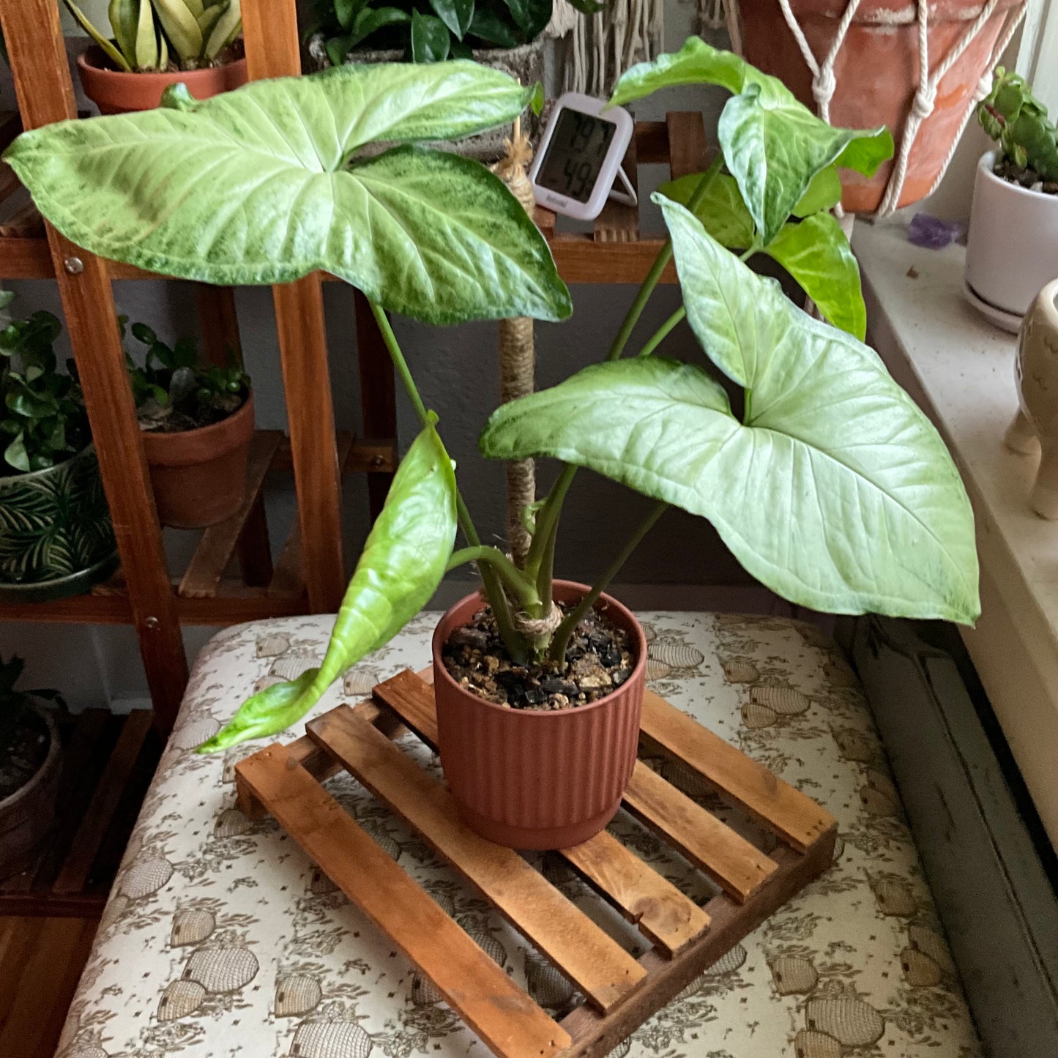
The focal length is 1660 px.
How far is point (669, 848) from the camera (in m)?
0.99
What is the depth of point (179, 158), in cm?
73.2
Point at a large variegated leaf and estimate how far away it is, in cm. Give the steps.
Position in the image: (310, 190)
Edge pixels: (5, 156), (522, 211)
Size in the image = √((522 - 5)² + (211 - 156)²) = 520 px
Actual size ≈ 22.7 cm
Depth = focal length · actual size / size in the image = 1660 · 22.7 / 520 = 72.5 cm
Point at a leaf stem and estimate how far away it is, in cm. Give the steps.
Position in the image: (463, 511)
Edge pixels: (373, 302), (523, 660)
Size in the image = √((523 - 373)² + (660 - 302)²) = 388 px
Actual size ≈ 21.4 cm
Depth = focal length · actual size / size in the image = 1660 · 21.4 / 388 = 91.6 cm
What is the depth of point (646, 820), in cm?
98.0
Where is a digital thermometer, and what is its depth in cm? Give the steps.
Position in the image: (582, 157)
Edge pixels: (570, 216), (594, 99)
Size in the image = √((594 - 570)² + (216 - 99)²) = 119 px
Actual size ≈ 7.5 cm
Depth = focal length · actual size / size in the image = 1660 · 7.5 / 119 = 104.6 cm
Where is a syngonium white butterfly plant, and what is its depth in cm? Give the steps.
Position in the image: (619, 416)
Edge pixels: (26, 135), (967, 504)
Size in the image = √((967 - 26)² + (504 - 135)²) = 1011 px
Actual size ≈ 44.4 cm
Depth = focal length · actual size / size in the image = 1660 · 44.4 / 1011 = 72.9 cm
